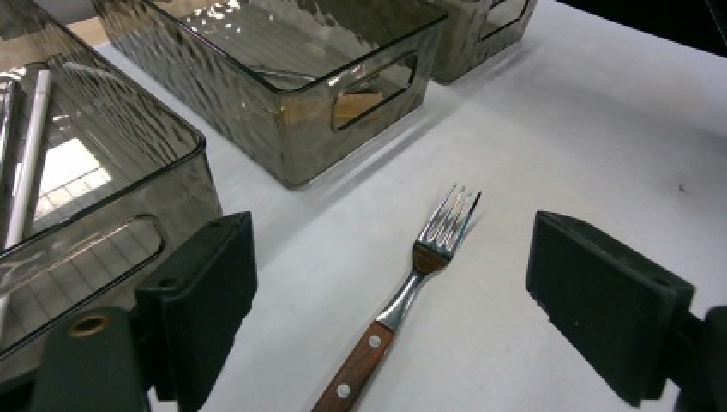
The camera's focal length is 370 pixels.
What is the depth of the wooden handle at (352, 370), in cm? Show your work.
Real size ≈ 1.3 cm
Edge pixels: (343, 364), (367, 380)
Size in the image = √((367 - 343)² + (380 - 364)²) = 29 px
Distance = focal length × real size / size in the image = 370 × 1.3 / 29 = 16.6 cm
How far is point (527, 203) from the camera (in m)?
0.259
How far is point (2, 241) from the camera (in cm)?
20.3
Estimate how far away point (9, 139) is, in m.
0.246
